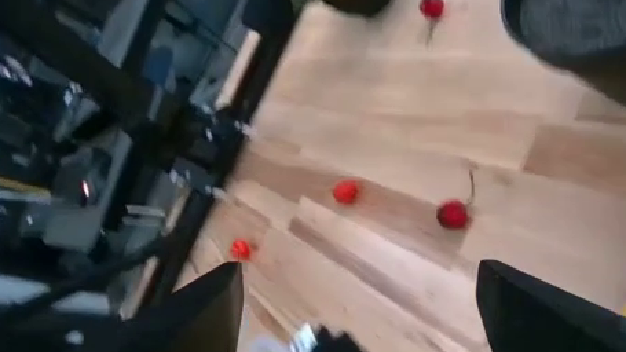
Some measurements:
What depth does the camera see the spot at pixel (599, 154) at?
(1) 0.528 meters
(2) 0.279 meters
2
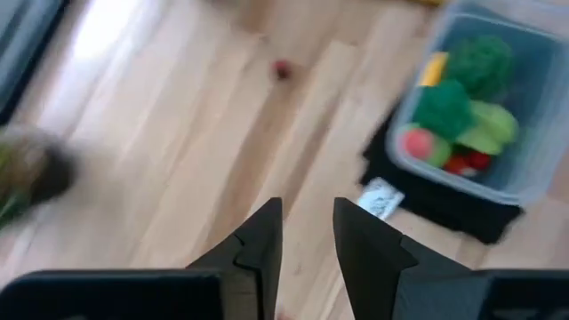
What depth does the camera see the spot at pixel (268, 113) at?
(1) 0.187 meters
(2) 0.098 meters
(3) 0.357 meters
3
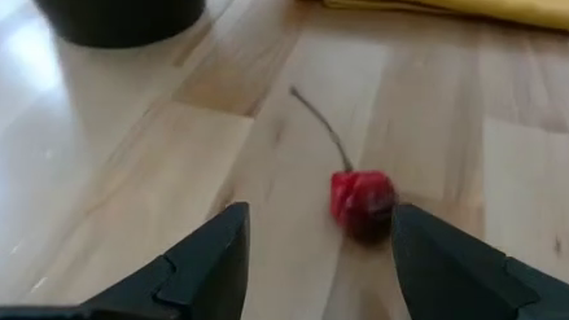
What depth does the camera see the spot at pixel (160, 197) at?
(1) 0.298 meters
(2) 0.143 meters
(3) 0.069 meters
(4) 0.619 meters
2
